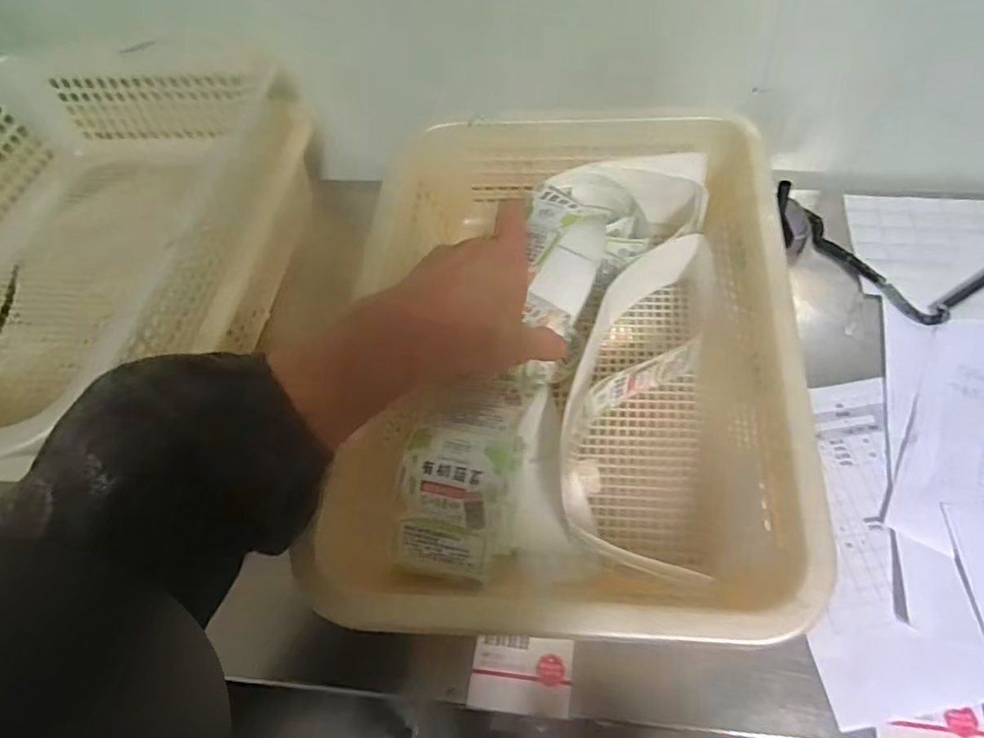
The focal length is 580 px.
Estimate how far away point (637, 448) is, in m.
0.33
